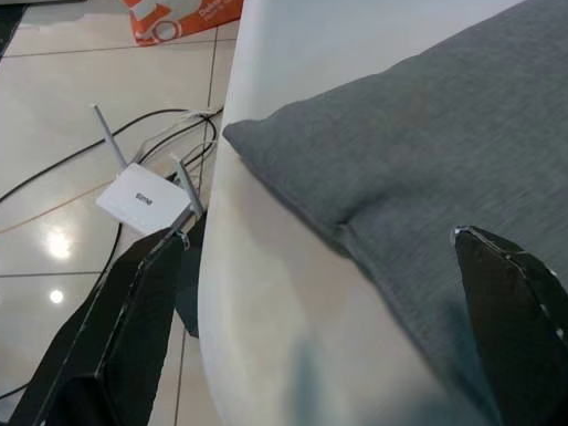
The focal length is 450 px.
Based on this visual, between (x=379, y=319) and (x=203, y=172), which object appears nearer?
(x=379, y=319)

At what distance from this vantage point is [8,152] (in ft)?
2.869

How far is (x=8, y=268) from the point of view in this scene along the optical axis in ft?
2.488

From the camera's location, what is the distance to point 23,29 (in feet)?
3.469

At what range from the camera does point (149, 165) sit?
0.832 metres

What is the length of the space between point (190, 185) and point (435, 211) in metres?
0.573

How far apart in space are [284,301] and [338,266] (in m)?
0.030

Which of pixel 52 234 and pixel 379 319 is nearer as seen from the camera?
pixel 379 319

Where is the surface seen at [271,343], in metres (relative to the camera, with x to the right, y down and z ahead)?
(-0.005, 0.058, 0.204)

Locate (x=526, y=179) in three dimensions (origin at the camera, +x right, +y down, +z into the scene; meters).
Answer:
(0.096, -0.013, 0.178)

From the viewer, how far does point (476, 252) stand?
10.2 cm

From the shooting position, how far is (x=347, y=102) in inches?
8.82

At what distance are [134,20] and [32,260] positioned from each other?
52.7 cm

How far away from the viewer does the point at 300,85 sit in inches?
12.67

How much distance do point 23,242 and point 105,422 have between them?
0.817 m

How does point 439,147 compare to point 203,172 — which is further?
point 203,172

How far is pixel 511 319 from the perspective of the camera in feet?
0.280
